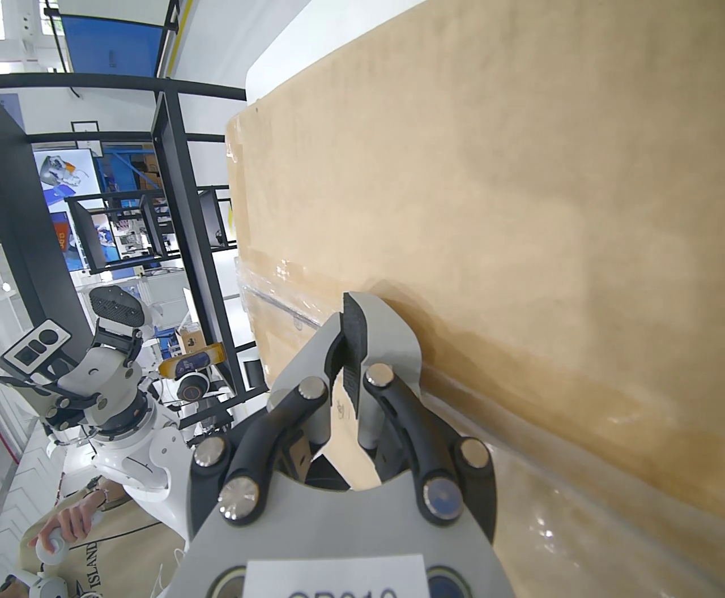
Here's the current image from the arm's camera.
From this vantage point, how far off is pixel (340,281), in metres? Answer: 0.150 m.
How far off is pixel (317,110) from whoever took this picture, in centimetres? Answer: 12.5 cm.
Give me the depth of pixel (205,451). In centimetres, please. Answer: 6.5 cm.
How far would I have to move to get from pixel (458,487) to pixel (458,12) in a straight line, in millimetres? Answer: 127 mm.
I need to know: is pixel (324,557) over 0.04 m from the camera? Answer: Yes.
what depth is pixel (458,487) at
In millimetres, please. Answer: 60 mm.
